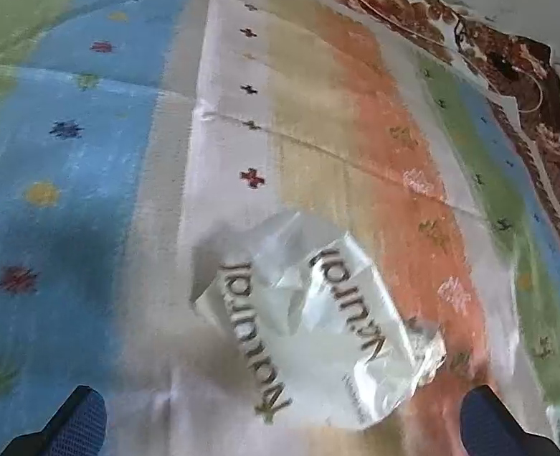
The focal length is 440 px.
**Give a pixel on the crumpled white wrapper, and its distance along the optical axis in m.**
318,327, 0.216m

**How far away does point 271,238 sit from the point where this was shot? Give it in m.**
Point 271,238 lies at roughly 0.210m from the camera.

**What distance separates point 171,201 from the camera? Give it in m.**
Point 171,201 is at a depth of 0.284m.

